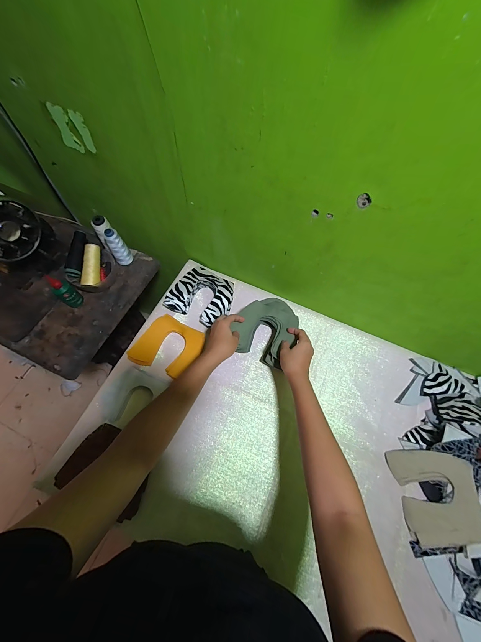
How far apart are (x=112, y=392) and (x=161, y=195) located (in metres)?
0.460

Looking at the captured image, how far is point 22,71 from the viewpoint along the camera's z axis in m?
0.463

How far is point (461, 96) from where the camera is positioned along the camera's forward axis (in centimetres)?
24.4

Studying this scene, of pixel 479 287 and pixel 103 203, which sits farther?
pixel 103 203

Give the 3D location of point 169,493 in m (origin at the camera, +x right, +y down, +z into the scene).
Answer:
(-0.144, 0.345, 0.496)

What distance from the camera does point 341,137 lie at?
31.6 cm

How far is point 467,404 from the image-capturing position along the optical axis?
1.807ft

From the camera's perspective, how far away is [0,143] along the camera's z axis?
0.736 metres

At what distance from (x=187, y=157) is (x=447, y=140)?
38.3 cm

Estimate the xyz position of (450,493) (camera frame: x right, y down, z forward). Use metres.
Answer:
(0.416, 0.342, 0.490)

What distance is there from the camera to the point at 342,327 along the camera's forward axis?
64.9 cm

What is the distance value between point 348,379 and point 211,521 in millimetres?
421

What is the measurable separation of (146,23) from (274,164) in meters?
0.226

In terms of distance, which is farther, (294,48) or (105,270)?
(105,270)

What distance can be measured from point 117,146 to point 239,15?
35.4 centimetres

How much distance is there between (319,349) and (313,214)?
333 millimetres

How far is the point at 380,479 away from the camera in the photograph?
0.512m

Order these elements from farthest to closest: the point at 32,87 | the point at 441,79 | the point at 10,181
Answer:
the point at 10,181 → the point at 32,87 → the point at 441,79

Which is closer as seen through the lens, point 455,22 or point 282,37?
point 455,22

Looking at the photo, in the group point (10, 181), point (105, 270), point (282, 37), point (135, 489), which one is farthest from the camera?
point (10, 181)

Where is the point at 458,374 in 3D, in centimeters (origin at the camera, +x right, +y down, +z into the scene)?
(52.8, 13.0, 59.9)

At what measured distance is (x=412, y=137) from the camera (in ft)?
0.936

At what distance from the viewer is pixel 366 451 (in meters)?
0.533
